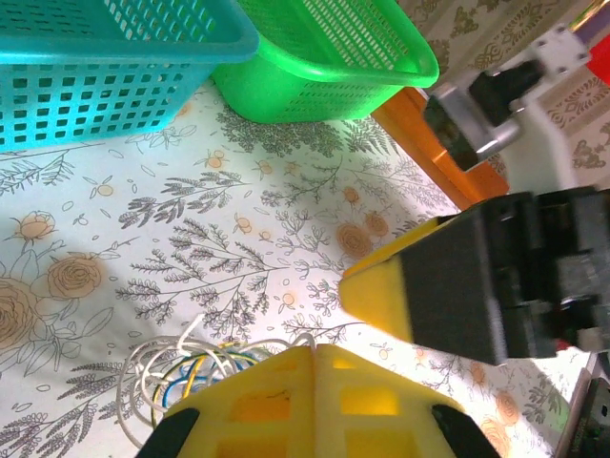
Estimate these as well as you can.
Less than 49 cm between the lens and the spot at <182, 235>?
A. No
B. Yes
B.
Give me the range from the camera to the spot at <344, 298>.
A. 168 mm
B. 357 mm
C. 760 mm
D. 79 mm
A.
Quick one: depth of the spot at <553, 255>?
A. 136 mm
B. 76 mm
A.
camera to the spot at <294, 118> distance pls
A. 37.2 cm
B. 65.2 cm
A.
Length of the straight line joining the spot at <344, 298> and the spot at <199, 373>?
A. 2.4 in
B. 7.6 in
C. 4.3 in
C.
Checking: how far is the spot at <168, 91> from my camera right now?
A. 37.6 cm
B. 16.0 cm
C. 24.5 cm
C.
